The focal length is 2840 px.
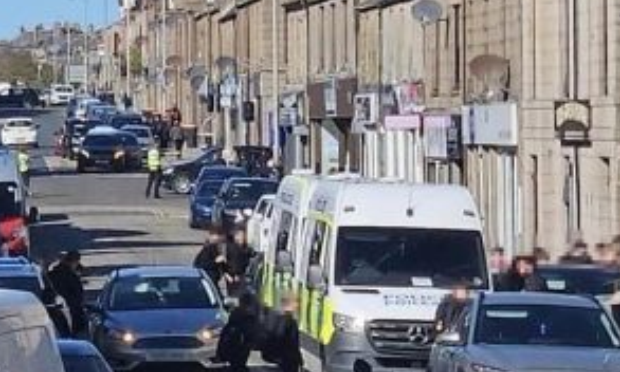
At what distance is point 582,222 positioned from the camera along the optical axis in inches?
2003

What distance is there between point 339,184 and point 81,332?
6.93 meters

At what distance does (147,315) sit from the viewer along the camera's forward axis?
1375 inches

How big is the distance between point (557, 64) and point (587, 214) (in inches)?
142

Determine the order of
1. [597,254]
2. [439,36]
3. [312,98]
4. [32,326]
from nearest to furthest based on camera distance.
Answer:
1. [32,326]
2. [597,254]
3. [439,36]
4. [312,98]

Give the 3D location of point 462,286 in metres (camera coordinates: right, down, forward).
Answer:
(1.69, 1.12, 31.53)

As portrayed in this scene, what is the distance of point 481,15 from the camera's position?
59.9m

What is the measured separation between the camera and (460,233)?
1251 inches

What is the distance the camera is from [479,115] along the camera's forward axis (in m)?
58.0

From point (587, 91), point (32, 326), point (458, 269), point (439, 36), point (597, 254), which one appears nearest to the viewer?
point (32, 326)

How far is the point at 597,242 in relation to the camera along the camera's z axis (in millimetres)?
49034

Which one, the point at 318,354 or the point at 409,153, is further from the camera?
the point at 409,153

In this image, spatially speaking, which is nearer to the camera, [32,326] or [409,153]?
[32,326]

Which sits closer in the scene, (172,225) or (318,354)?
(318,354)

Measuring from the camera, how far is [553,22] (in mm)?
52854

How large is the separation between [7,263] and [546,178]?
19.4 meters

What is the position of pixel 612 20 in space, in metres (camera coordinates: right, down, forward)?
(5.20, -2.85, 49.02)

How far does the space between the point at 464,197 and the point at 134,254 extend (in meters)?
30.0

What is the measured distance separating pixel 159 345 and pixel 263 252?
21.8 ft

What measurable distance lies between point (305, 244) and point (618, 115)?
16.0 metres

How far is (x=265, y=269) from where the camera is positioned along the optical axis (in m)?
38.5

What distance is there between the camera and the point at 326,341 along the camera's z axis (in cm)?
3134

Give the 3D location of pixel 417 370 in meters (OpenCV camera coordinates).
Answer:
(1.17, 2.01, 30.83)
